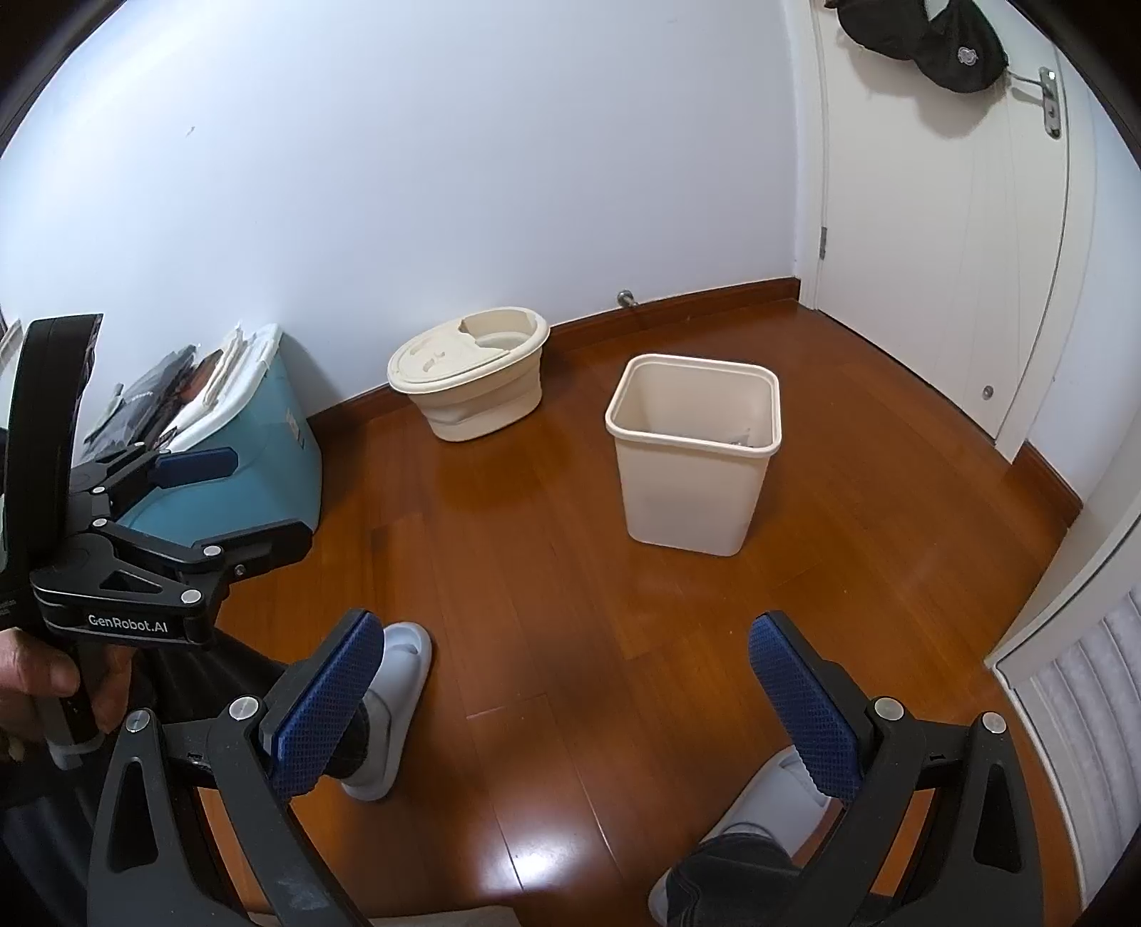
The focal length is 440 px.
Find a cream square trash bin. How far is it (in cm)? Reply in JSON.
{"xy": [684, 499], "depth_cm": 62.2}
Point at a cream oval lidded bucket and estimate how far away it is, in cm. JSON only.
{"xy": [470, 377], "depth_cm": 83.4}
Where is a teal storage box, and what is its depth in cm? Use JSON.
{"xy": [242, 427], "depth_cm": 61.9}
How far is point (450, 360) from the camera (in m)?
0.888
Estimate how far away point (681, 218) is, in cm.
106.4
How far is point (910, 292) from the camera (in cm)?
86.5
